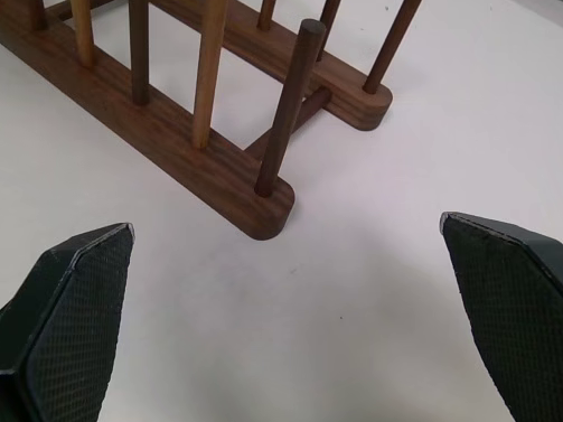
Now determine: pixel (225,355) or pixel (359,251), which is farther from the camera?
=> Pixel (359,251), it's more distant.
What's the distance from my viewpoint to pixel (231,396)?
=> Looks like 15.7 cm.
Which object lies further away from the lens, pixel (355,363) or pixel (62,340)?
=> That would be pixel (355,363).
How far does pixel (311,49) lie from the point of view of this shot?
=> 13.8 cm, roughly.
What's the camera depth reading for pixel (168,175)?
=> Roughly 21.0 cm.
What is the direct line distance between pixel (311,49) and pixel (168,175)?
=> Around 10.1 cm, point to point.
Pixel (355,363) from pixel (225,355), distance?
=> Estimated: 5.0 cm.
